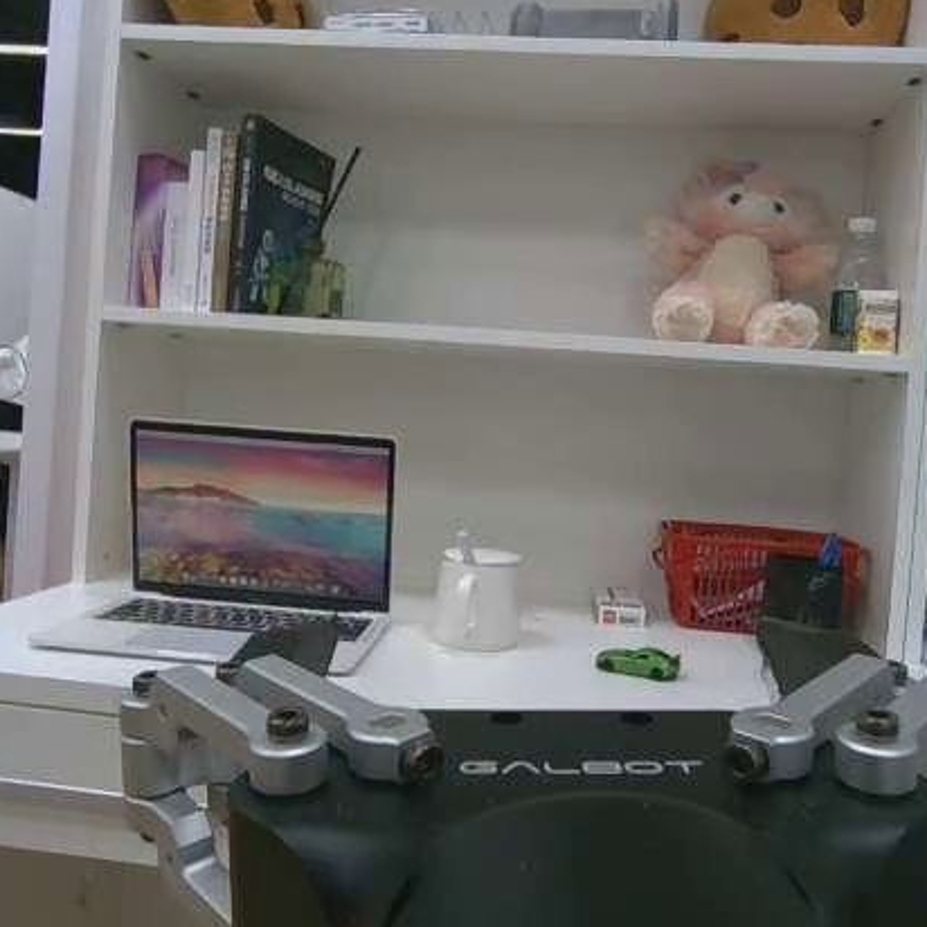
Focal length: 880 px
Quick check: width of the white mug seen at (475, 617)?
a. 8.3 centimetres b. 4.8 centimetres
a
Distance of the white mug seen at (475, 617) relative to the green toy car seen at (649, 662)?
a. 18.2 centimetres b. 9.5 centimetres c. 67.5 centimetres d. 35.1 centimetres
a
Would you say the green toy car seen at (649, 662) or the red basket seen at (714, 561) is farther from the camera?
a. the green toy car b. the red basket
b
